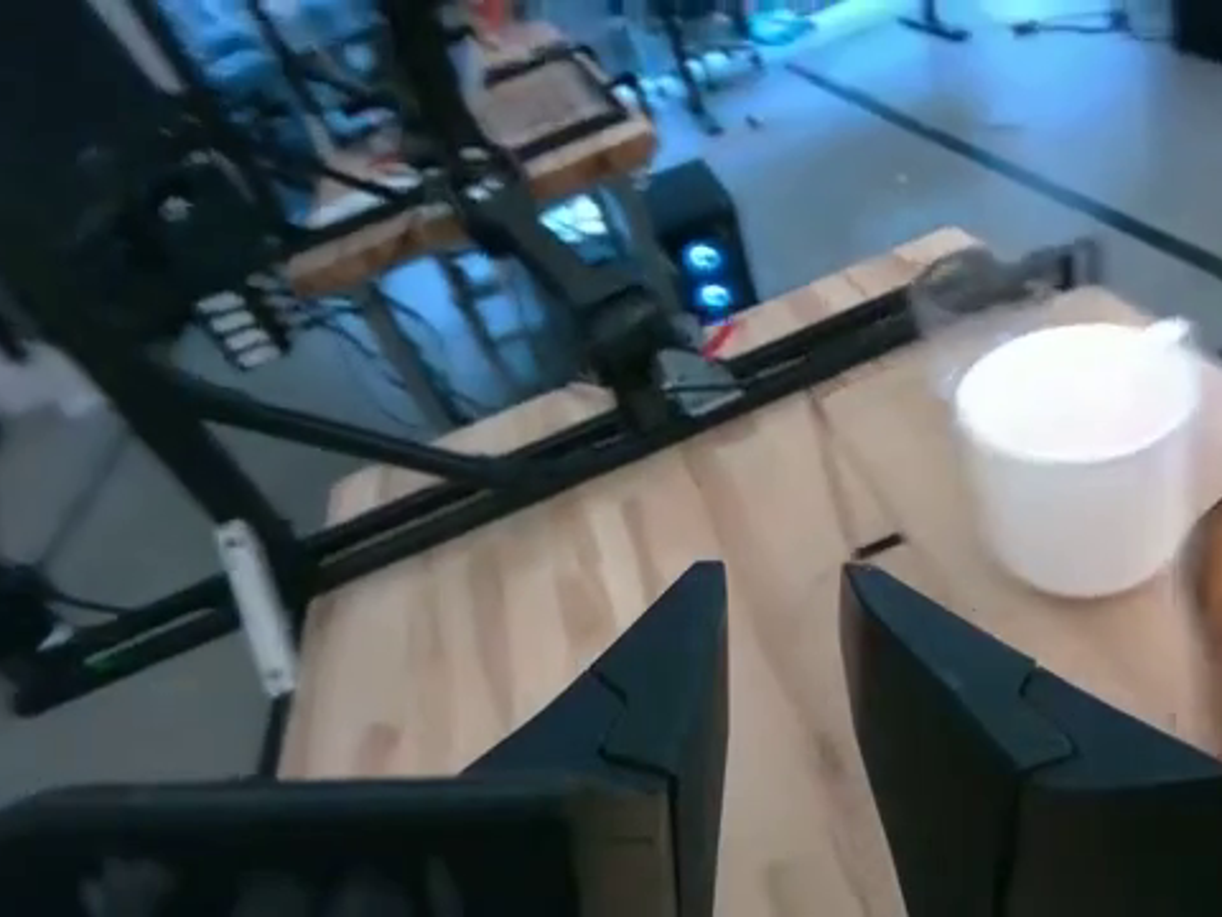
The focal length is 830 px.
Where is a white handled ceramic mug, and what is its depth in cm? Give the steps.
Pixel: (1075, 398)
Endpoints: (1076, 327), (1084, 597)
Size in the image = √((1084 - 1076)² + (597 - 327)²) = 270 px
Real size ≈ 11.4 cm
Distance = focal length · real size / size in the image = 830 · 11.4 / 270 = 35.0 cm
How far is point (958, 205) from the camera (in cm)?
286.6
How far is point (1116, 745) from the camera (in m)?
0.06
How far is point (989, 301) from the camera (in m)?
0.56
